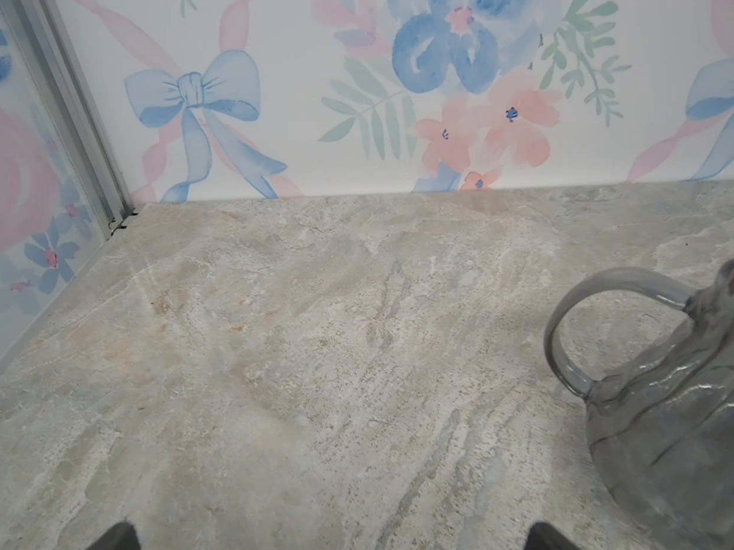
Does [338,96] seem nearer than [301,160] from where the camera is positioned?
Yes

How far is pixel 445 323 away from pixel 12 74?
43.9 cm

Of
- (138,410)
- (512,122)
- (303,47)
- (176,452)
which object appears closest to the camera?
(176,452)

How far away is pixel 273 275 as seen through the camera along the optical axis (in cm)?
33.0

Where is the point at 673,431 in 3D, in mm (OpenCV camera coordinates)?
(117, 57, 159)

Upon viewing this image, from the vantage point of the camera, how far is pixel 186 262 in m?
0.35

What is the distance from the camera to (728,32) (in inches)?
16.41

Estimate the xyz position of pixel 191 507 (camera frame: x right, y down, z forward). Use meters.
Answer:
(-0.086, 0.106, 0.178)

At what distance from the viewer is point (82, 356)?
0.844 ft

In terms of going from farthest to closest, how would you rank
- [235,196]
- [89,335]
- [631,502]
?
1. [235,196]
2. [89,335]
3. [631,502]

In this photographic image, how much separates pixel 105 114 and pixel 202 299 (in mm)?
272

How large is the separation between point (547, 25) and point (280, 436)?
41.6cm

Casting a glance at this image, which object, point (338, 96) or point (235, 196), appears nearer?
point (338, 96)

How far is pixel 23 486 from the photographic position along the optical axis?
18.5cm

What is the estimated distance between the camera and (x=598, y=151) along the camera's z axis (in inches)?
18.42

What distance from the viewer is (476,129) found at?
1.483ft

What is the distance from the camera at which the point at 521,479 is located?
0.19 meters

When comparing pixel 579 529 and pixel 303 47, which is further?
pixel 303 47

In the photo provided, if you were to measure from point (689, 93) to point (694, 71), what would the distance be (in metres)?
0.02

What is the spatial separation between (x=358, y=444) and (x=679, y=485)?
134 millimetres

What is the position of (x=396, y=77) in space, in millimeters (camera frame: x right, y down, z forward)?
(27, -184, 425)

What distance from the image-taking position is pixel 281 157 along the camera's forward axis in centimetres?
46.1

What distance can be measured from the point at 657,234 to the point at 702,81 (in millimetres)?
178
